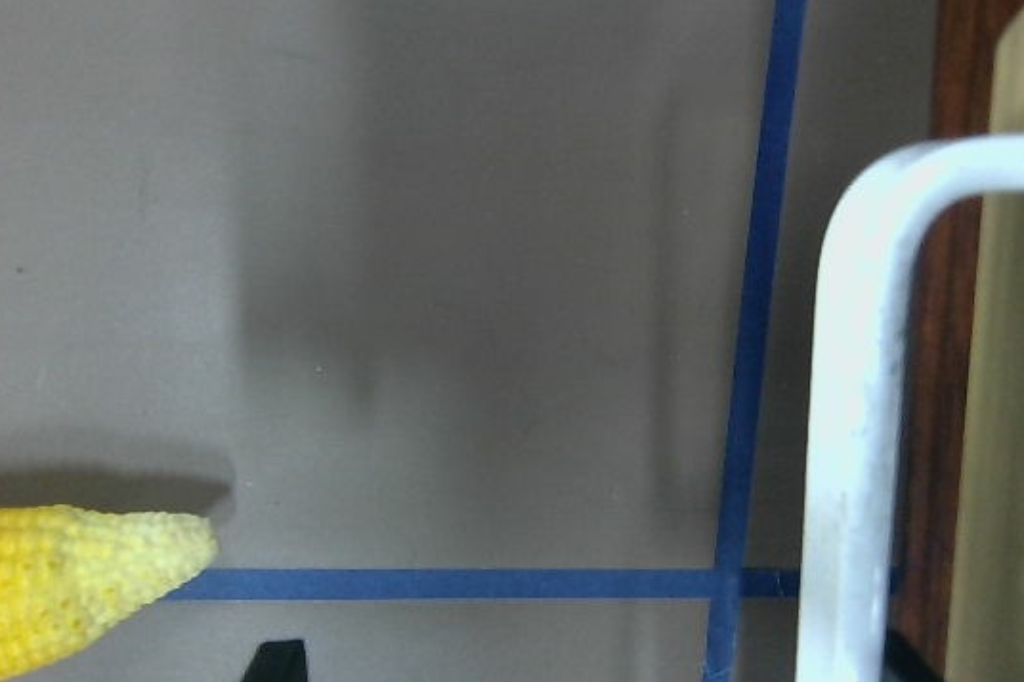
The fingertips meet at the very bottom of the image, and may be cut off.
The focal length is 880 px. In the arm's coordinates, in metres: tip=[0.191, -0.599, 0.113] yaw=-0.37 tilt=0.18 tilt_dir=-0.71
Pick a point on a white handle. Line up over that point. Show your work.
White handle: pixel (893, 201)
Going straight down, the gripper lands at: (478, 462)
Error right in the picture ~ 0.061 m
Error up in the picture ~ 0.081 m
Picture right, in the arm's axes = (cos(yaw), sin(yaw)) = (cos(-0.37), sin(-0.37)) = (0.932, -0.362)
Picture up, in the arm's axes = (-sin(yaw), cos(yaw)) = (0.362, 0.932)
Move = error right * picture right + error up * picture up = 0.061 * (0.932, -0.362) + 0.081 * (0.362, 0.932) = (0.086, 0.053) m
New position = tip + move = (0.191, -0.599) + (0.086, 0.053) = (0.277, -0.546) m
Distance to move = sqrt(0.086**2 + 0.053**2) = 0.101 m
Lined up before the move (within 0.02 m)? 0.101 >= 0.02, so no
